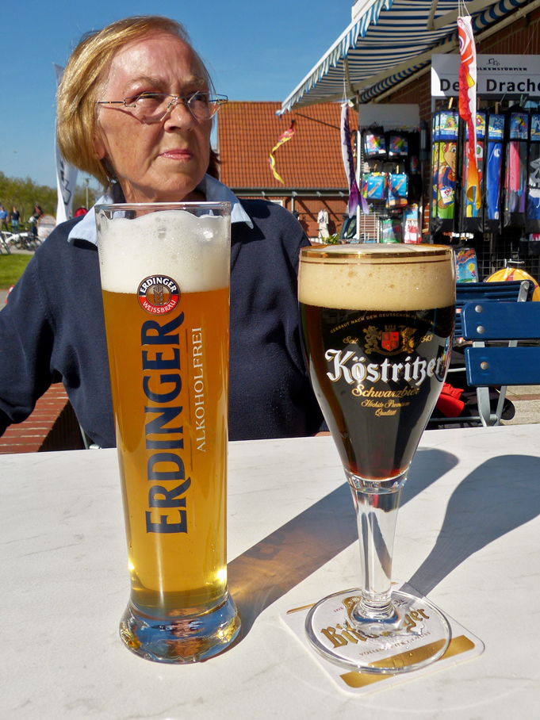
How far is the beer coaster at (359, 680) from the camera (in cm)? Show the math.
Edge pixels: (288, 628), (484, 645)
Actual size ≈ 17.7 cm
Size in pixels = √((484 - 288)² + (645 - 628)²) = 197 px
Focal length ≈ 600 px
Depth = focal length × actual size / size in pixels = 600 × 17.7 / 197 = 53.9 cm
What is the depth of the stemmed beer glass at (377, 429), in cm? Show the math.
Edge pixels: (380, 243), (380, 674)
Actual size ≈ 39.6 cm
Size in pixels = 674 - 243 = 431 px
Depth = focal length × actual size / size in pixels = 600 × 39.6 / 431 = 55.1 cm
